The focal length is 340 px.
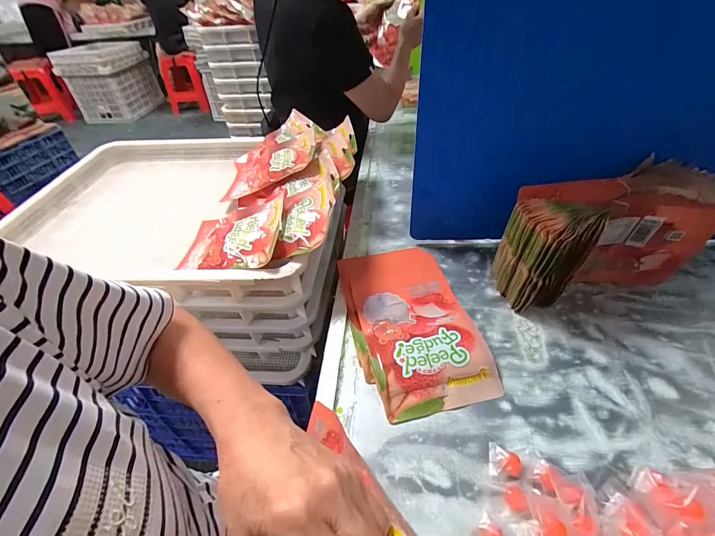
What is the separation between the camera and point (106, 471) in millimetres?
198

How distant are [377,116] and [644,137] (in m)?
0.639

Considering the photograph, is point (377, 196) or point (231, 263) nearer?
point (231, 263)

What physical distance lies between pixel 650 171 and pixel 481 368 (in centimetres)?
38.7

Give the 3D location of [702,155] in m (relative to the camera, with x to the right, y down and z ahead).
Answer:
(0.524, -0.172, 0.521)

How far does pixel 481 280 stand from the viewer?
1.938 ft

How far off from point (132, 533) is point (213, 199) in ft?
2.531

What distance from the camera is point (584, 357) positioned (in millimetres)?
469

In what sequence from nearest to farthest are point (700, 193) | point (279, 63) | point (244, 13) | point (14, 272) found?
point (14, 272)
point (700, 193)
point (279, 63)
point (244, 13)

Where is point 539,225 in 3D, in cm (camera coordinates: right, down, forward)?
(23.7, -5.5, 44.7)

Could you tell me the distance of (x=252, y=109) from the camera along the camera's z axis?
1509mm

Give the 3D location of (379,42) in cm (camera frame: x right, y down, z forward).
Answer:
(7.3, -75.4, 114.3)

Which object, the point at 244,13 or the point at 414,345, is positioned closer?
the point at 414,345

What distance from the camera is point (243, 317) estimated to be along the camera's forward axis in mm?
588

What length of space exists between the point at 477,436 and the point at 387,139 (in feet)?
3.032

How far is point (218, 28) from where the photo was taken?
131.4 cm

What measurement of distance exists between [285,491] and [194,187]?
845mm

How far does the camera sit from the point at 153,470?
0.739 feet

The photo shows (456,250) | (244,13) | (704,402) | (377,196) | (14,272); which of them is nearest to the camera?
(14,272)

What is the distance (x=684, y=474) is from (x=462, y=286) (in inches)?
13.14

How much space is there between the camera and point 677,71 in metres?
0.430

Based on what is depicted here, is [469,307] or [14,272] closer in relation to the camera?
[14,272]

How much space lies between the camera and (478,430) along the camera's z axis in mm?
407
